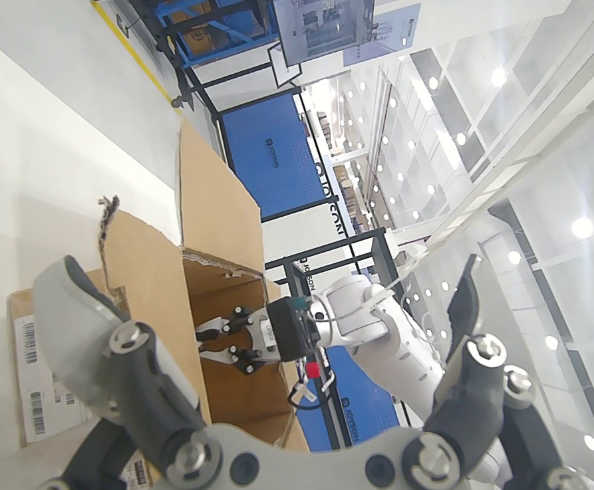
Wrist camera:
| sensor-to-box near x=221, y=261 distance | 0.35 metres |
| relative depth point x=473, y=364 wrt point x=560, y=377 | -4.39 metres |
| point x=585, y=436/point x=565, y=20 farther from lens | Point x=585, y=436 |
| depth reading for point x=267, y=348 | 0.41 metres |
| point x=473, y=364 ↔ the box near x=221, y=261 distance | 0.30 metres |
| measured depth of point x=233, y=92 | 3.58 metres |
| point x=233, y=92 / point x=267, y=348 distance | 3.73 metres |
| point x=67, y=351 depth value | 0.08 metres |
